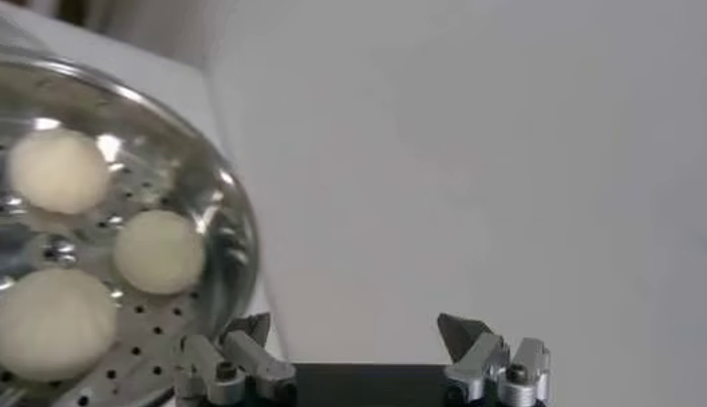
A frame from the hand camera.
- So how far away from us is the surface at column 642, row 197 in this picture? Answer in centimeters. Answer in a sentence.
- I'd estimate 31.2 cm.
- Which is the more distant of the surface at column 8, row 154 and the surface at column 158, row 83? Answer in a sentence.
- The surface at column 158, row 83 is deeper.
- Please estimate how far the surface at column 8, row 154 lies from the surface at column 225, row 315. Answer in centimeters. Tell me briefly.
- Approximately 22.7 cm.
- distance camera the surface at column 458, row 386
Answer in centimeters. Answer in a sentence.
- I'd say 14.6 cm.
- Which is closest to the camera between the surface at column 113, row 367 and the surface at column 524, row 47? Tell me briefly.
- The surface at column 113, row 367, it seems.
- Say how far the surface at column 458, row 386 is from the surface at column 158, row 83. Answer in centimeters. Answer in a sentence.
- The distance is about 80.9 cm.
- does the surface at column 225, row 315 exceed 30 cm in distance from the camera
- yes
